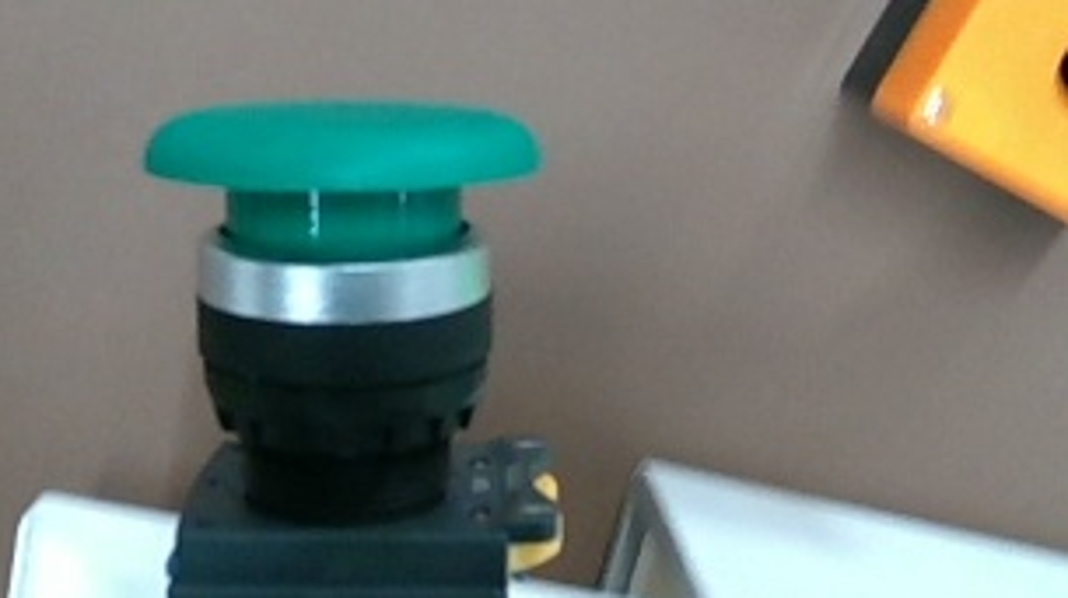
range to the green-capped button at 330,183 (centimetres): 12.6
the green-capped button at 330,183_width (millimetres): 16
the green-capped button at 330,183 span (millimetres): 31
